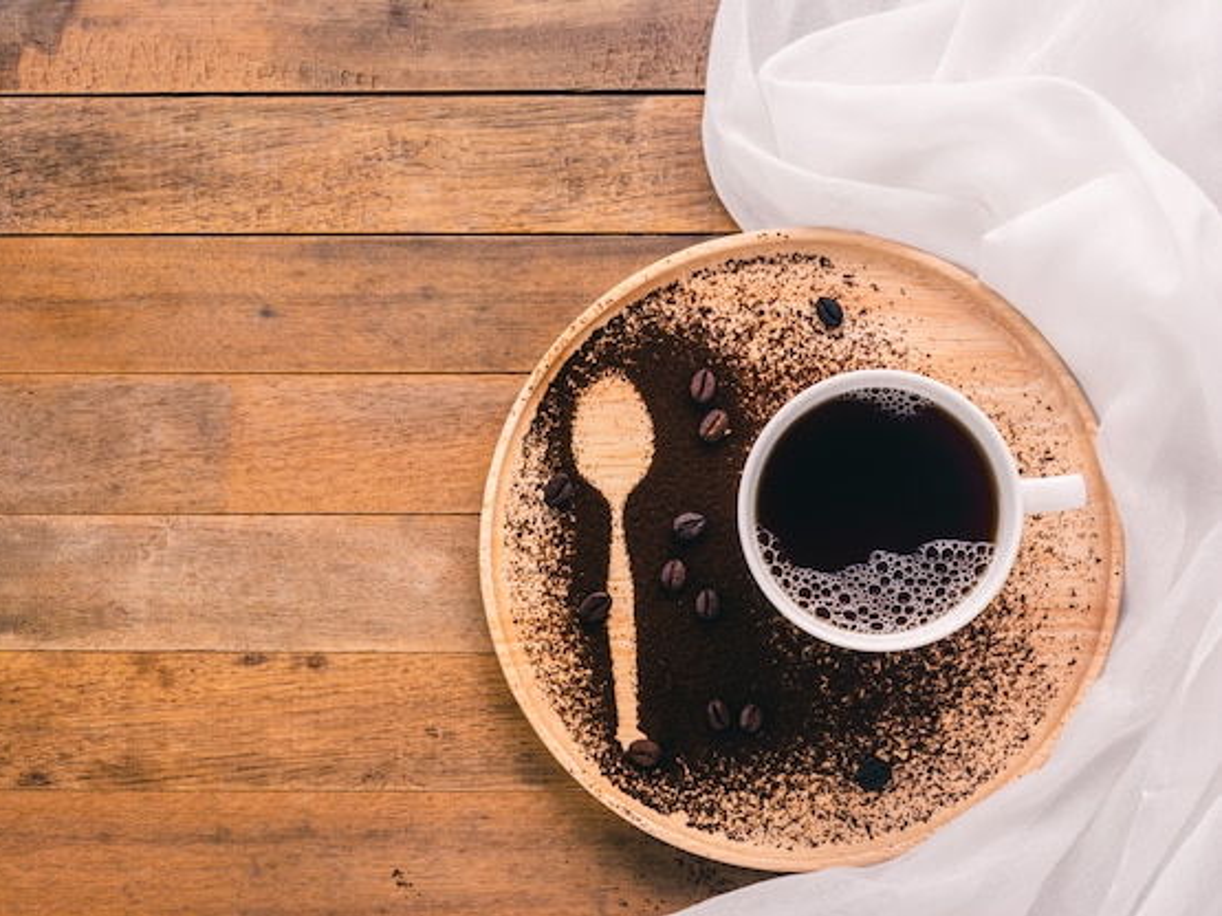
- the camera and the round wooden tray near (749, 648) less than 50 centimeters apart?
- no
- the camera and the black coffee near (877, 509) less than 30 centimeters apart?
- no
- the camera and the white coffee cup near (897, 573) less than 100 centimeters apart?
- yes
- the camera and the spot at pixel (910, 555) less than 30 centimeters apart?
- no
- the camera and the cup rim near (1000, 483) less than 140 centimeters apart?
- yes
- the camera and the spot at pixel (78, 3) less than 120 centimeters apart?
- yes
